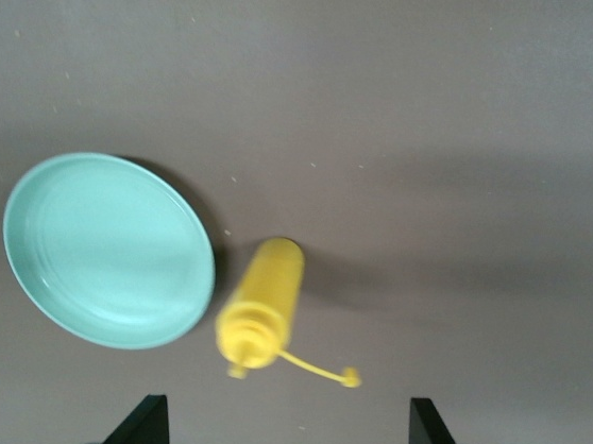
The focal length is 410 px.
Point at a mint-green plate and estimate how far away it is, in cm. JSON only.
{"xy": [108, 250], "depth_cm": 40.6}
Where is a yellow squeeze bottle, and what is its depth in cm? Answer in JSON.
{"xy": [255, 319], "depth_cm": 26.5}
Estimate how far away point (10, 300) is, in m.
0.439
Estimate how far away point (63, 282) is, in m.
0.419
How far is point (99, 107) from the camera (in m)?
0.360
